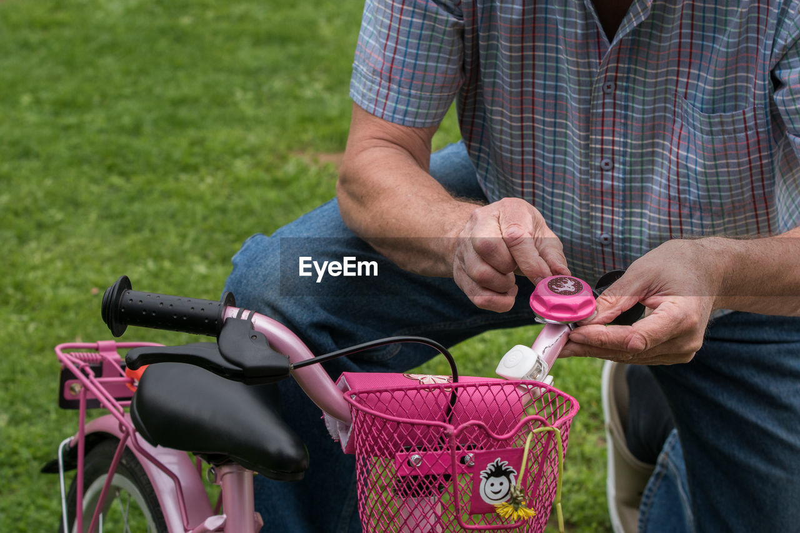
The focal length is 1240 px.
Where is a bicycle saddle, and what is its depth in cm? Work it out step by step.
Position in the image: (217, 418)
Edge pixels: (139, 384), (306, 456)
Apparent span = sqrt((306 - 139)^2 + (456 - 384)^2) = 182 px
Actual span: about 16.4 cm
Depth = focal length * actual span / apparent span = 1240 * 16.4 / 182 = 111.7 cm
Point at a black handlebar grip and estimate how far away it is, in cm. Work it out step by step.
Position in the image: (160, 311)
Edge pixels: (102, 305), (222, 318)
Apparent span = sqrt((222 - 102)^2 + (318 - 305)^2) = 121 px
Actual span: about 9.5 cm
Depth = focal length * actual span / apparent span = 1240 * 9.5 / 121 = 97.4 cm
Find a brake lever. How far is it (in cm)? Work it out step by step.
Position in the image: (222, 355)
Edge pixels: (128, 352), (288, 360)
Apparent span = sqrt((288 - 128)^2 + (360 - 352)^2) = 160 px
Actual span: about 12.4 cm
Depth = focal length * actual span / apparent span = 1240 * 12.4 / 160 = 96.1 cm
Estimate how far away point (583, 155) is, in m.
1.324
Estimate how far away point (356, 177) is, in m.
1.335
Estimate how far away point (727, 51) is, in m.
1.236
